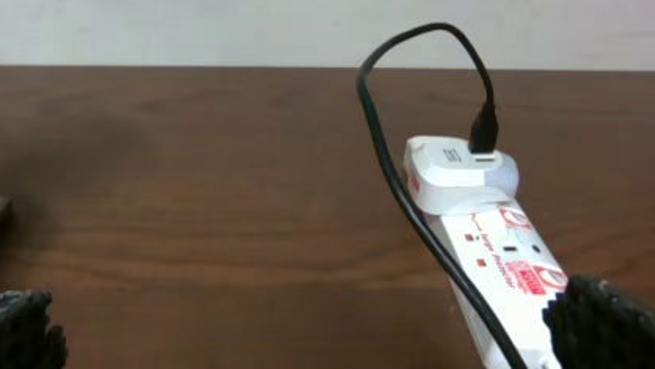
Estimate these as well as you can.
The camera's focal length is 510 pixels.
Question: depth of pixel (270, 8)
Answer in centimetres.
Answer: 54.9 cm

Question: I need to know which is nearer the camera, pixel (219, 225) or pixel (270, 305).
Answer: pixel (270, 305)

Question: Range to pixel (640, 219), in centimetres?
Answer: 39.4 cm

Question: Say how far pixel (577, 363) is from pixel (581, 184). Answer in centimetres.
Answer: 37.5 cm

